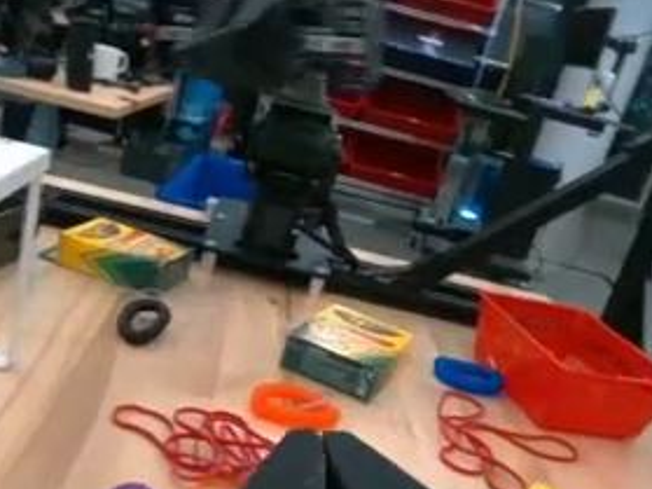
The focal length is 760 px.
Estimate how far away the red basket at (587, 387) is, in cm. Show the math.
True size ≈ 15.9 cm
Edge pixels: (482, 308), (644, 430)
Size in the image = √((644 - 482)² + (430 - 308)²) = 203 px
Distance from the camera = focal length · true size / size in the image = 760 · 15.9 / 203 = 59.5 cm
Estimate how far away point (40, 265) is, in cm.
64.1
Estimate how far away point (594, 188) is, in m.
0.70
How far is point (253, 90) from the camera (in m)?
0.51
